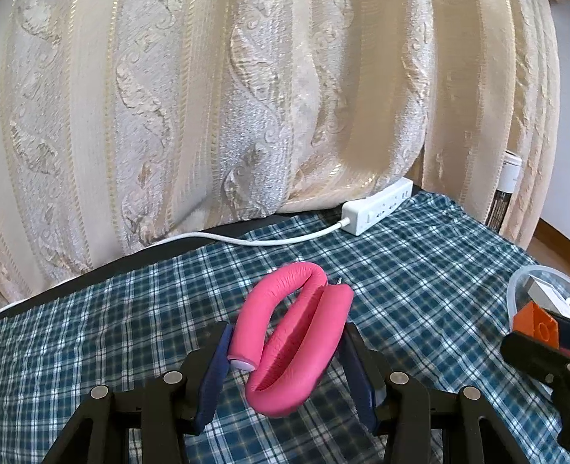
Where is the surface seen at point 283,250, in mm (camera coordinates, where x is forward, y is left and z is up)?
(350, 3, -25)

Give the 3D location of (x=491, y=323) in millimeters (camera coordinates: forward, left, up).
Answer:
(209, -232, -94)

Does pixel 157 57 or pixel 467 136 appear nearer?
pixel 157 57

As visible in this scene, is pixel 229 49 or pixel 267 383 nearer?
pixel 267 383

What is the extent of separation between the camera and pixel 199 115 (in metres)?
0.28

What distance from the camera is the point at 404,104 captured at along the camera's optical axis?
295 mm

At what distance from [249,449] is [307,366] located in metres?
0.12

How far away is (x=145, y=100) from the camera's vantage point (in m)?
0.26

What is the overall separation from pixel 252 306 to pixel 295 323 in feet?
0.07

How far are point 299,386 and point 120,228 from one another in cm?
34.7

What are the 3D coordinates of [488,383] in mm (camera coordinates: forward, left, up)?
(154, -193, -134)

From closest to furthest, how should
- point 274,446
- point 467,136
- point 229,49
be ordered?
point 274,446, point 229,49, point 467,136

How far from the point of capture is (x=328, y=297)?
4.58 inches

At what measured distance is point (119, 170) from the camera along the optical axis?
0.29m

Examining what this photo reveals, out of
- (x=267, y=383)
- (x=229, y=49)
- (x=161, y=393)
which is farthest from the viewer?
(x=229, y=49)

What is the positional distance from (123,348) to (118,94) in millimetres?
301

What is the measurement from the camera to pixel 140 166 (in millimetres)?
301

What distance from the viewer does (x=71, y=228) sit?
29.2 cm

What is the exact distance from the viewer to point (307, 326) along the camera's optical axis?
114 millimetres

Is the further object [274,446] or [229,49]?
[229,49]

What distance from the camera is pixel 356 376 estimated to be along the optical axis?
0.08m

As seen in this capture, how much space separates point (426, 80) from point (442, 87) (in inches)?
9.51

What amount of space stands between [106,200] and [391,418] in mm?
383
